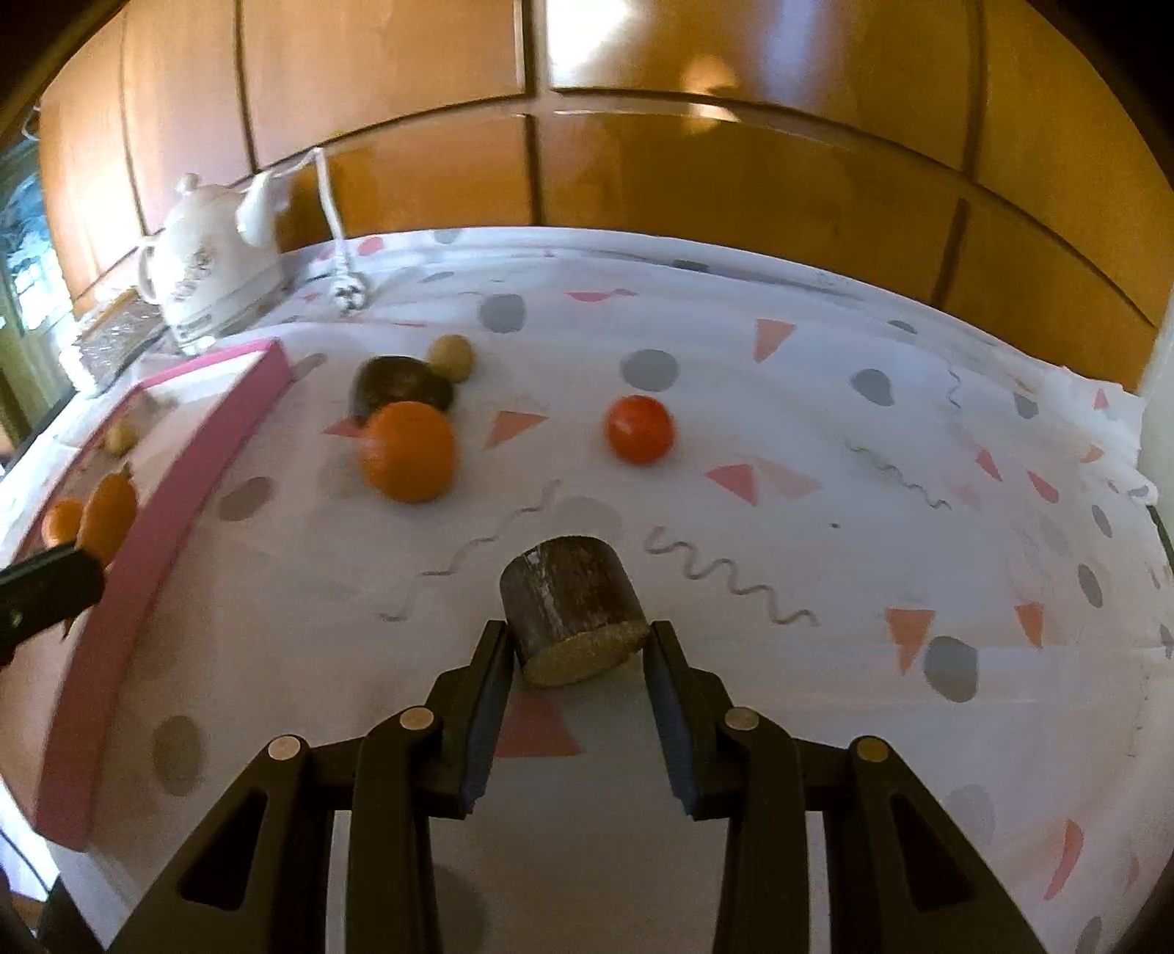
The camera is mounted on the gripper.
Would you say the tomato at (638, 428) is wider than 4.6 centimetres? No
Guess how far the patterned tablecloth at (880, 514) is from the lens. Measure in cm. 16.9 centimetres
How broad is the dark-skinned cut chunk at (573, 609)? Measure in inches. 1.3 inches
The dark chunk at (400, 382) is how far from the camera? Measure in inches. 7.5 inches
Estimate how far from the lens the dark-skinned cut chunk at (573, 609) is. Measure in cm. 10.4 centimetres
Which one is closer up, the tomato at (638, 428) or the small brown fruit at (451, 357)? The tomato
